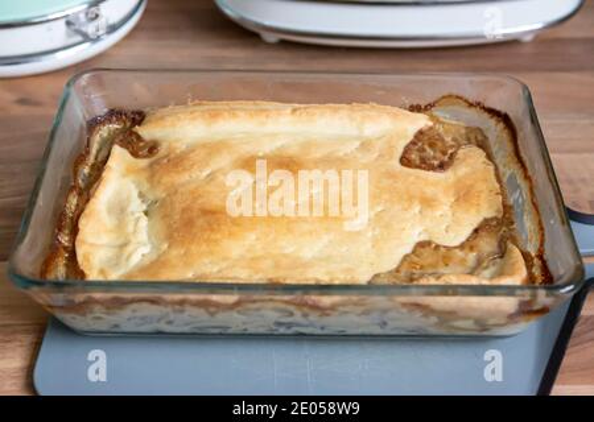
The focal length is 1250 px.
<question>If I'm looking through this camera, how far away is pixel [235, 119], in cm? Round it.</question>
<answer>About 86 cm</answer>
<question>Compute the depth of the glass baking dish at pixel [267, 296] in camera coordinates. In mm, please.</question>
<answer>About 711 mm</answer>
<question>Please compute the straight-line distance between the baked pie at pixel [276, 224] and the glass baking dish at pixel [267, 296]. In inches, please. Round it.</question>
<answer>About 3 in</answer>
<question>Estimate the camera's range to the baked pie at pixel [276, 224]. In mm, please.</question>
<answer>About 776 mm</answer>
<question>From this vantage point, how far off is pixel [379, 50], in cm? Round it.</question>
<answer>About 106 cm</answer>
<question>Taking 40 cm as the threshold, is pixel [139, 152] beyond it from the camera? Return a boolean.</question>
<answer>True</answer>
